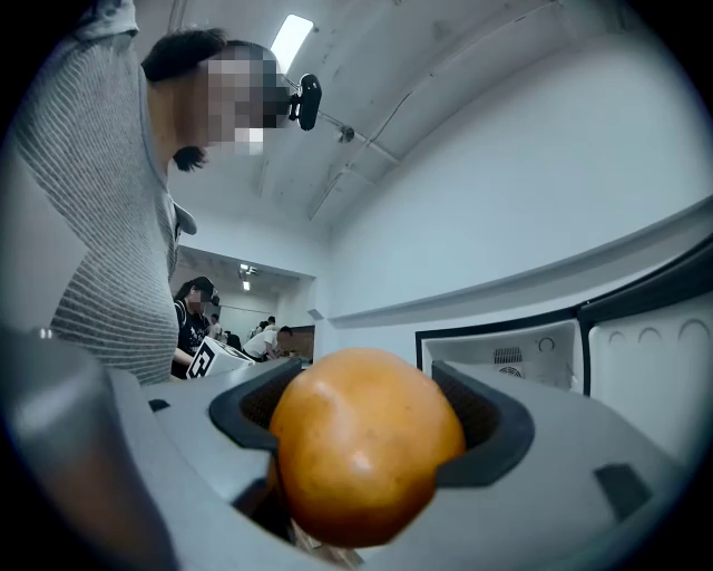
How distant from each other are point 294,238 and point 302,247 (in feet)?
0.686

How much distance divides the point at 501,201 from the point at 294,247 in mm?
2771

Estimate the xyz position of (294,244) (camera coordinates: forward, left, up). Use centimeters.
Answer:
(274.3, 109.8, 62.8)

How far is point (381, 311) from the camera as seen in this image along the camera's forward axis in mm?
1783

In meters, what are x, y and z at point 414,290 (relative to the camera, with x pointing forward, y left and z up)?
(1.348, -0.464, -0.075)

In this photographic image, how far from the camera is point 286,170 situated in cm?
216.6

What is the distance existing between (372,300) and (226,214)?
262.4cm

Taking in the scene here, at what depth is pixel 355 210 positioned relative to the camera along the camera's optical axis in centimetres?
250.9

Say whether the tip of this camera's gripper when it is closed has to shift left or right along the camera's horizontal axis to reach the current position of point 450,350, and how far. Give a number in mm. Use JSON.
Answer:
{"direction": "right", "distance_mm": 318}

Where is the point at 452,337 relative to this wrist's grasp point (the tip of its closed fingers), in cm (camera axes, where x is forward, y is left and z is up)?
(28.0, -24.7, -9.0)

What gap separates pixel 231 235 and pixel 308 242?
4.177 ft

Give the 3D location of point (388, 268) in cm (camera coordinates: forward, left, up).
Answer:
(166.8, -29.6, 13.3)

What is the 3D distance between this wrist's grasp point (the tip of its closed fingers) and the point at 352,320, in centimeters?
215.8

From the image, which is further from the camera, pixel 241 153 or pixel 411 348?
pixel 241 153

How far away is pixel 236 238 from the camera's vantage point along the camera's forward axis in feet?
7.279

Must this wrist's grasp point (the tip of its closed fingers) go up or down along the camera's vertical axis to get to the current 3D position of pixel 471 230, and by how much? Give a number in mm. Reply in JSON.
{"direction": "up", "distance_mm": 401}

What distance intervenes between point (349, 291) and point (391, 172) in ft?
5.434

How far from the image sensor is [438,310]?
1.262m

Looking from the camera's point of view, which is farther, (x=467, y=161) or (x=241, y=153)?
(x=241, y=153)

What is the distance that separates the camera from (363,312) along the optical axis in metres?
1.923

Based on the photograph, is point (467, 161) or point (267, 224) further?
point (267, 224)

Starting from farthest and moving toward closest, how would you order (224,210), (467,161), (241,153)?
(224,210) > (241,153) > (467,161)

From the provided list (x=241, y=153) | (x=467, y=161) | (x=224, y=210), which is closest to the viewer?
(x=467, y=161)

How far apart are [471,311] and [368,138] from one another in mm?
1973

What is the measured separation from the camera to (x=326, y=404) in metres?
0.061

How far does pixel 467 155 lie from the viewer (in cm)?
103.9

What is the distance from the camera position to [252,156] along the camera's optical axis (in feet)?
6.400
